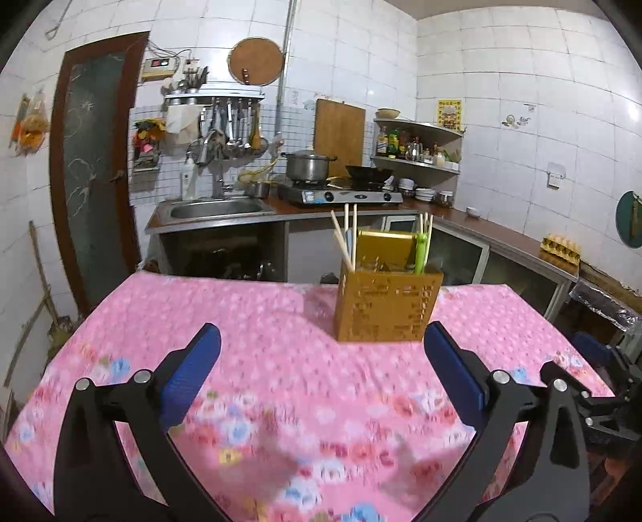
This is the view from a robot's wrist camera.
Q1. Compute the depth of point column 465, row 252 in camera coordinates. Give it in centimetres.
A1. ~126.2 cm

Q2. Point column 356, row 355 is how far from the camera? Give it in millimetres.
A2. ~354 mm

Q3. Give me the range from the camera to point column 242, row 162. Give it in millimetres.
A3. ~1389 mm

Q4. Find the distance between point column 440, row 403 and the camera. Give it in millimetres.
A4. ~262 mm

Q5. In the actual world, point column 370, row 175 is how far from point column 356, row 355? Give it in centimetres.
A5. ~130.5 cm

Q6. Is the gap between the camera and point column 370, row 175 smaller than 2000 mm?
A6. yep

